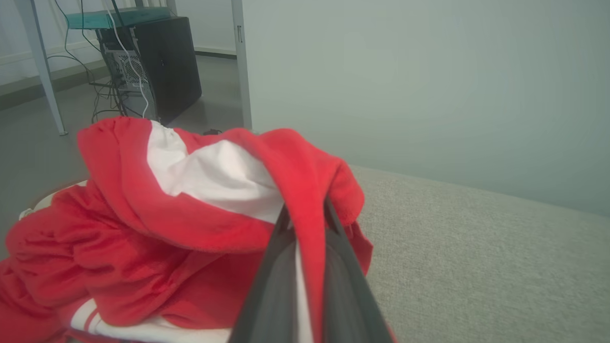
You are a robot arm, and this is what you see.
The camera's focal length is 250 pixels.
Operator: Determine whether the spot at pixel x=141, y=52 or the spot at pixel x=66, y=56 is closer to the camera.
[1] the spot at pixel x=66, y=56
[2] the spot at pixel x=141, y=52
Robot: [2] the spot at pixel x=141, y=52
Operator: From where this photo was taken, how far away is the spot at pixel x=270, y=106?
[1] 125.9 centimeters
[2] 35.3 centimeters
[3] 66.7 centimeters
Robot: [3] 66.7 centimeters
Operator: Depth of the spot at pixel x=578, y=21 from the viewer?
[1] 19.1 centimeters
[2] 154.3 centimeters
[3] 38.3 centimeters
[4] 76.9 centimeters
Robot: [3] 38.3 centimeters
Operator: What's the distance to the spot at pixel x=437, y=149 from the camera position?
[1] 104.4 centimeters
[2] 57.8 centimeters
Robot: [2] 57.8 centimeters
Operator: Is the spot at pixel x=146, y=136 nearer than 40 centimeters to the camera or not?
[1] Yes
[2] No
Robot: [1] Yes
